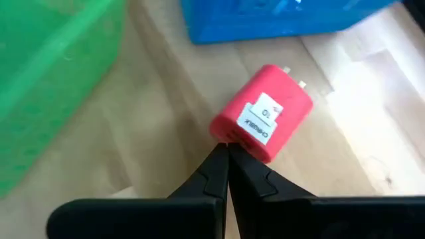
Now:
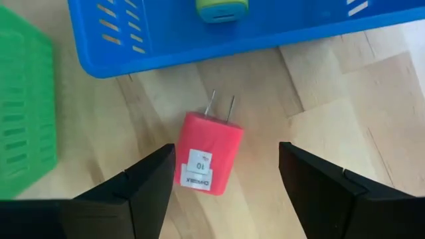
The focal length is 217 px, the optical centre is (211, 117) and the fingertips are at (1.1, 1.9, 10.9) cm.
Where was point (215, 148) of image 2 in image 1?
[287, 104]
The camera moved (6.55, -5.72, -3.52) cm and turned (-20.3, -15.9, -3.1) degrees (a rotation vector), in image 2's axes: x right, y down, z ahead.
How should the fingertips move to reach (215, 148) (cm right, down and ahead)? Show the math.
Match in image 1: (287, 104)
Lens distortion: small
Corrected for the turn = (287, 104) rotated by (20.3, 15.9, 3.1) degrees = (380, 19)
Shift in x = 380 - 215 = 165 px
Pixels from centre = 380 - 211 = 169 px
Depth = (focal length * move right - pixels from centre * move ahead) / shift = (217 * 6.55 - 169 * (-3.52)) / 165 = (1421.35 - (-594.88)) / 165 = 2016.23 / 165 = 12.2 cm
Right of the camera = (x - centre x) * depth / focal length = (215 - 211) * 12.2 / 217 = 0.2 cm
Down from the camera = (y - centre y) * depth / focal length = (148 - 117) * 12.2 / 217 = 1.7 cm
Offset = (right, down, depth) - fingertips = (0.2, 1.7, 12.2) - (1.1, 1.9, 10.9) = (-0.9, -0.2, 1.3) cm
Between the fingers? maybe
